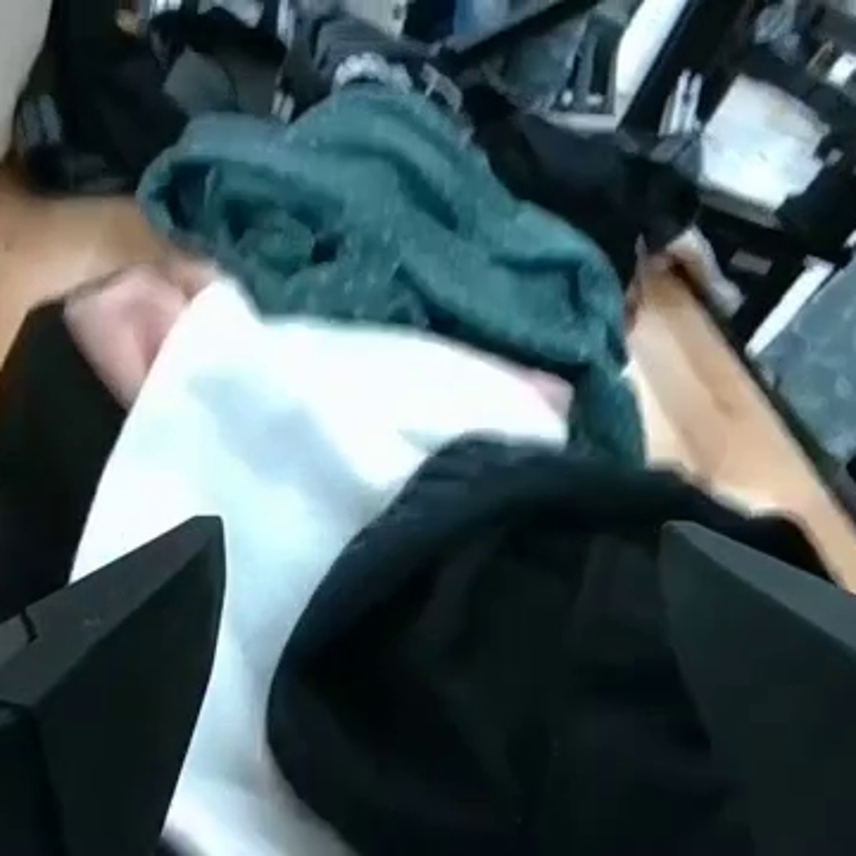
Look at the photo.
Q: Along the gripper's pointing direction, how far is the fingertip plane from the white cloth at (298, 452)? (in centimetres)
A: I'd say 8.7 cm.
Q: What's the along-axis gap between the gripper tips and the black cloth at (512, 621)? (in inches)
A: 2.3 in from the fingertips.
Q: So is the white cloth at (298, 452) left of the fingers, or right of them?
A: Left, judging by the image.
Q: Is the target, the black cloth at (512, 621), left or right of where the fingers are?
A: Right, no doubt.
